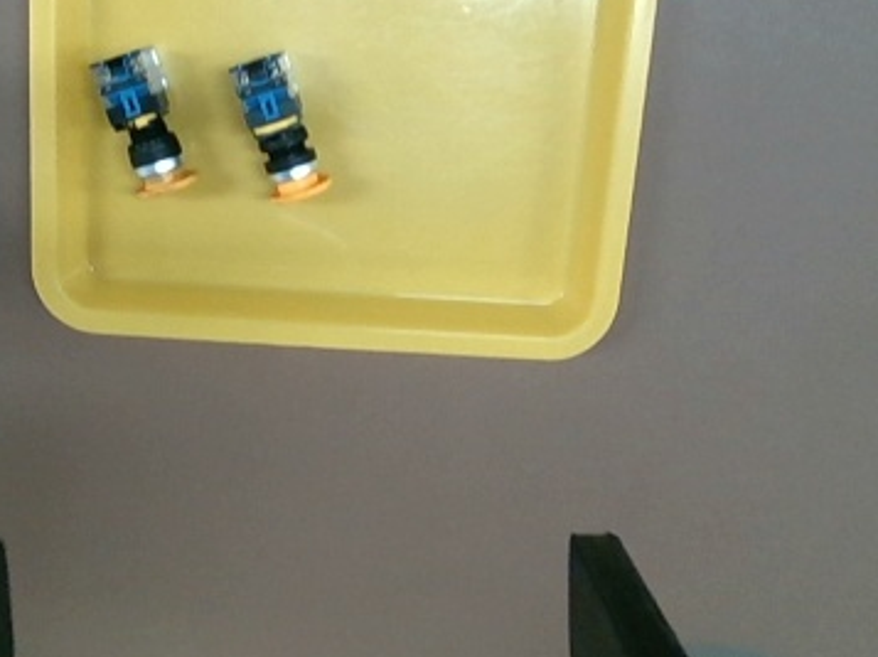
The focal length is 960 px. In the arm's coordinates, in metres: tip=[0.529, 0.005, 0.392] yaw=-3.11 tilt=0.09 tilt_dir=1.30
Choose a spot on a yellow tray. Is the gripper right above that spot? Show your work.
Yellow tray: at (458, 15)
Spot straight below the gripper: (345, 169)
Offset right in the image ≈ 0.065 m
Offset up in the image ≈ 0.086 m
Image right, in the arm's axes = (cos(yaw), sin(yaw)) = (cos(-3.11), sin(-3.11)) = (-1.000, -0.032)
Image up, in the arm's axes = (-sin(yaw), cos(yaw)) = (0.032, -1.000)
Move = offset right * image right + offset up * image up = 0.065 * (-1.000, -0.032) + 0.086 * (0.032, -1.000) = (-0.062, -0.088) m
Target = tip + move = (0.529, 0.005) + (-0.062, -0.088) = (0.467, -0.083) m
Distance to move = sqrt((-0.062)^2 + (-0.088)^2) = 0.108 m
Lined up (within 0.02 m)? 0.108 >= 0.02, so no
